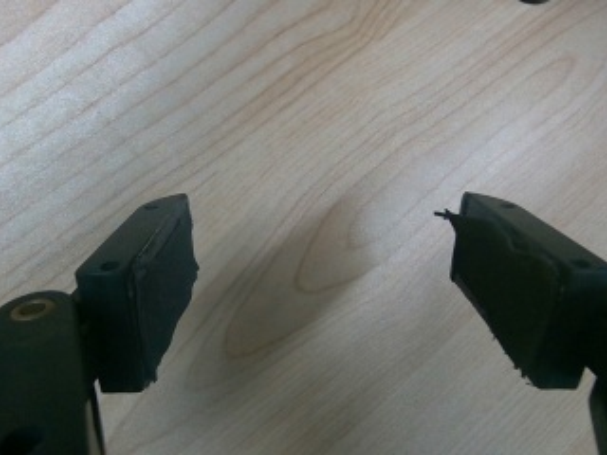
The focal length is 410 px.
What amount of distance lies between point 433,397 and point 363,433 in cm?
2.6

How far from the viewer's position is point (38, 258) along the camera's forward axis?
4.59 inches

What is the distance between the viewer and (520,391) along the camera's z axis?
0.14 m

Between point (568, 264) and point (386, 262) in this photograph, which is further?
point (386, 262)

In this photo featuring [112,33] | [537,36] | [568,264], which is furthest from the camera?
[537,36]

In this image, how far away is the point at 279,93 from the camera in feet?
0.42

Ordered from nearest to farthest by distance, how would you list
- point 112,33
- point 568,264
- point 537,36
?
point 568,264 < point 112,33 < point 537,36

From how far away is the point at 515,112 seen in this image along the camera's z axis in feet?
0.47

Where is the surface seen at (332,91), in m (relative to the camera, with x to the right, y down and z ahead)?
(0.009, -0.043, 0.131)

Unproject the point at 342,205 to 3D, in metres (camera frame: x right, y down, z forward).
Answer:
(0.012, -0.007, 0.132)

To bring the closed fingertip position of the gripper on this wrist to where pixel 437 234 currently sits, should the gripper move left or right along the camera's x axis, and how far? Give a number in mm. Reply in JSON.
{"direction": "right", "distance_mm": 36}

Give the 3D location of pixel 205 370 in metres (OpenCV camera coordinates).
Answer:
(-0.030, 0.044, 0.124)

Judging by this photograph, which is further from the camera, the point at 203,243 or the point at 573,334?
the point at 203,243

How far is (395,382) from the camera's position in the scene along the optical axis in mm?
134

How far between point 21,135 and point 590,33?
0.19 meters

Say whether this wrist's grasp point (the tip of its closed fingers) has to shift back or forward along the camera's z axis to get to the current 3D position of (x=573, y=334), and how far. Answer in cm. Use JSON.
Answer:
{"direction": "back", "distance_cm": 3.9}

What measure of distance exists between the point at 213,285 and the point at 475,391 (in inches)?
3.72

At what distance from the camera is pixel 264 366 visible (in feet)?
0.42

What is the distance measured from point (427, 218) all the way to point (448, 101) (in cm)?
4.0

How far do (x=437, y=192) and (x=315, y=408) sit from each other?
80mm

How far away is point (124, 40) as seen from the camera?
0.12 metres

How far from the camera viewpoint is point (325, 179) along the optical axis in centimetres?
13.1

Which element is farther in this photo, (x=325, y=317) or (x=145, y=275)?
(x=325, y=317)

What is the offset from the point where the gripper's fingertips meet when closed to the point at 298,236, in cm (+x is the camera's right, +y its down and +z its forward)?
(-0.9, 0.1, 1.8)

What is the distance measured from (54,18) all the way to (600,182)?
0.19 meters

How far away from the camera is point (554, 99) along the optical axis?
0.14 metres

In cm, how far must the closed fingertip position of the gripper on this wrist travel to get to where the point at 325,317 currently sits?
3.3
